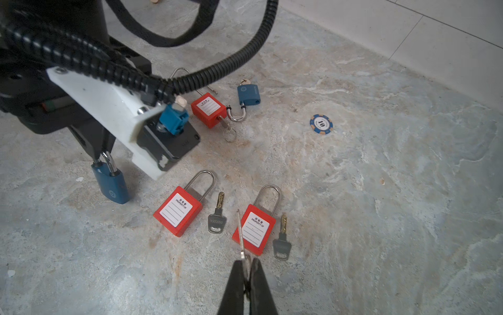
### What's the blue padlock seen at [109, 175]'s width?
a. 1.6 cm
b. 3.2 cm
b

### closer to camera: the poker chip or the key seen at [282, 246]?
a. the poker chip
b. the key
b

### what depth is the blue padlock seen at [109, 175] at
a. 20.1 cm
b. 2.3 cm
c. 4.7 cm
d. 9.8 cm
a

